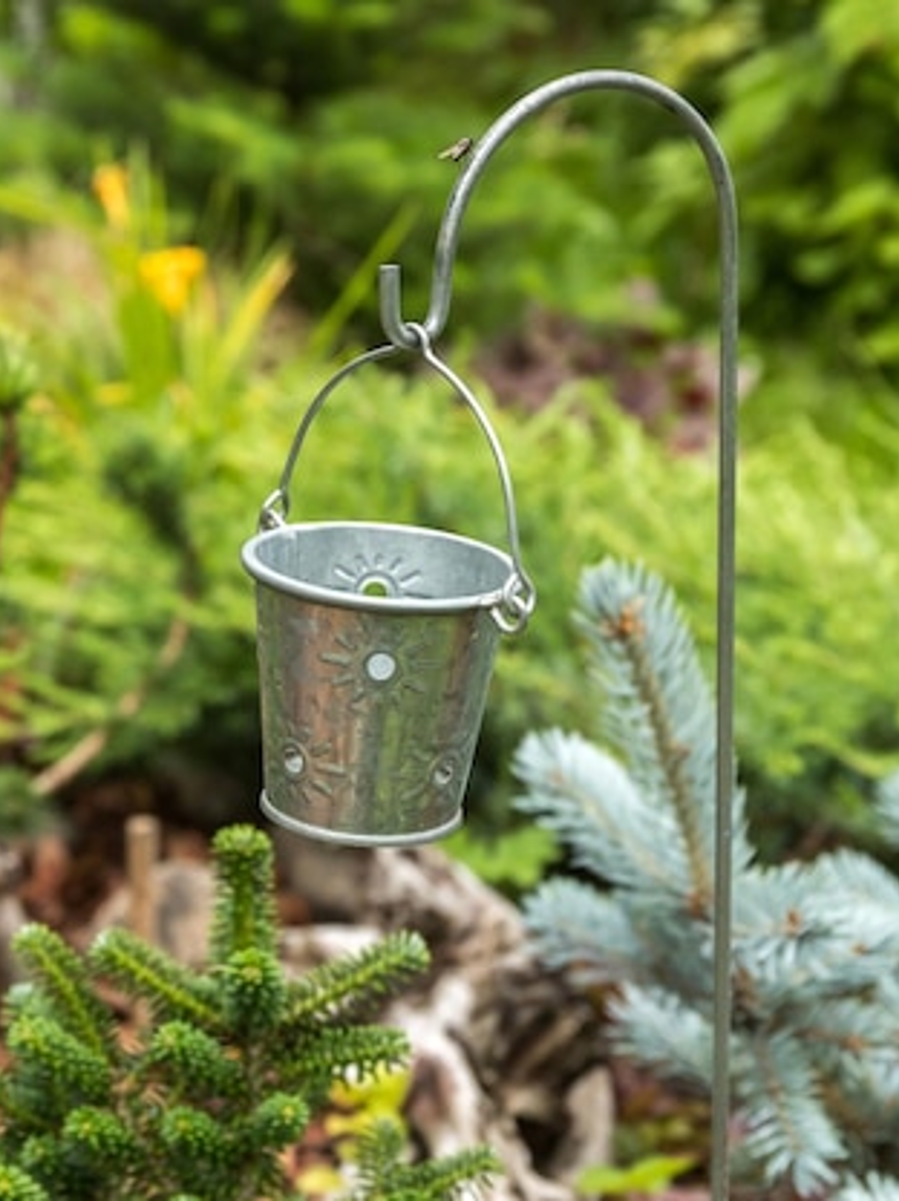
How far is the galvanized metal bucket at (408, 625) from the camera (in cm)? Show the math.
Edge pixels: (369, 351), (411, 846)
Physical span ≈ 31.5 cm
Span in pixels = √((411 − 369)² + (846 − 351)²) = 497 px
Focal length ≈ 1860 px
Distance = focal length × physical span ÷ span in pixels = 1860 × 31.5 ÷ 497 = 117.9 cm
